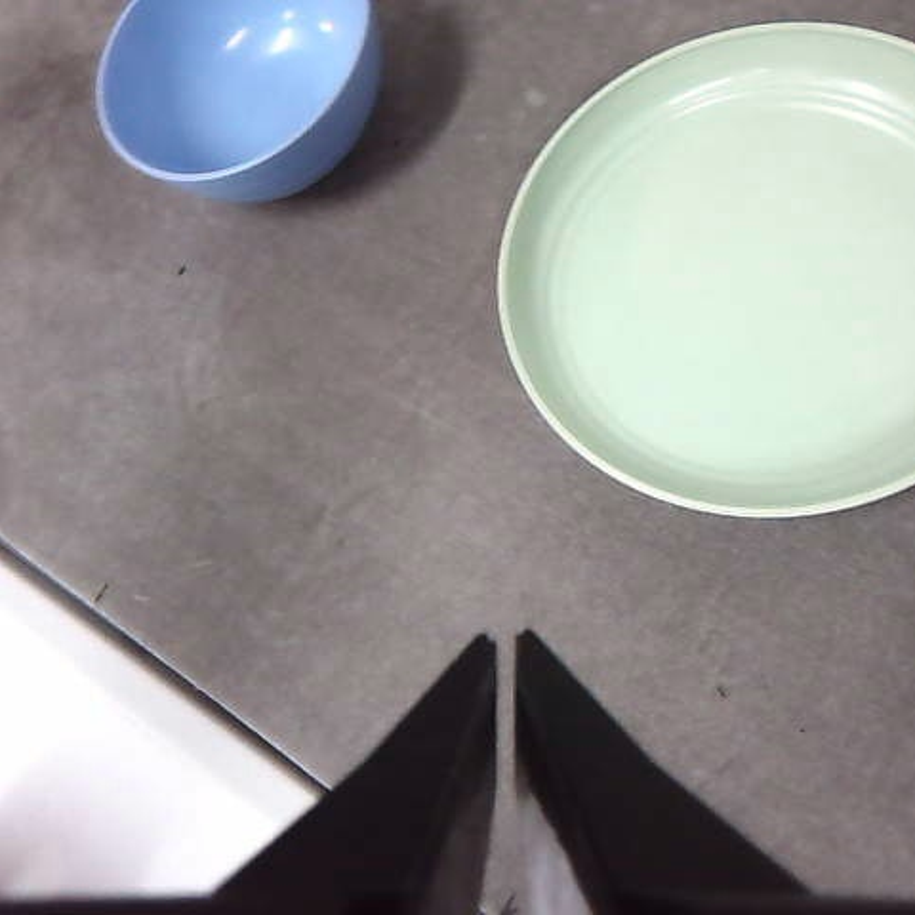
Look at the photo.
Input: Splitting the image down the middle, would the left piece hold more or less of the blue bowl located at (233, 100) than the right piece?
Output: more
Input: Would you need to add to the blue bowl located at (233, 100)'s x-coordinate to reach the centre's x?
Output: yes
